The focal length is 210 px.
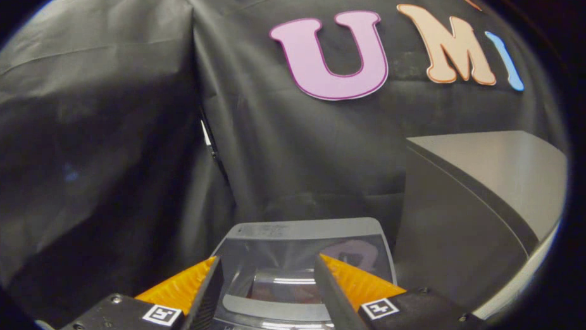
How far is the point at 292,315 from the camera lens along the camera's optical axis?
23.3 centimetres

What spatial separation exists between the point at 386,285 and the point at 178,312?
0.370 feet

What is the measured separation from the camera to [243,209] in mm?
547

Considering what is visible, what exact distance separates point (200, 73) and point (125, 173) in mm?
336

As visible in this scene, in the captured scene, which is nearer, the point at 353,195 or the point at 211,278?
the point at 211,278

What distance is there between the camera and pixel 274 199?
21.34 inches

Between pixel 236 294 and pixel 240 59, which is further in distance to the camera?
pixel 240 59

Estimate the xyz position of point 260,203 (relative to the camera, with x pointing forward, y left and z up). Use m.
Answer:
(0.545, 0.087, -0.117)

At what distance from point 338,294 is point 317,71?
17.41 inches

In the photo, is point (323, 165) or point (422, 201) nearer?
point (422, 201)

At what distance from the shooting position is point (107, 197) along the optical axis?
0.235m

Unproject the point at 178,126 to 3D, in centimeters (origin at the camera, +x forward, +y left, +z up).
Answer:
(40.7, 25.2, 10.2)

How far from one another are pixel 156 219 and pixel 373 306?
0.412m

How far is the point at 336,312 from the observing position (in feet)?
0.279

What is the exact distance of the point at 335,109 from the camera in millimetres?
435

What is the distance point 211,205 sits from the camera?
482mm

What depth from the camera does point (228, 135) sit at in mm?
491

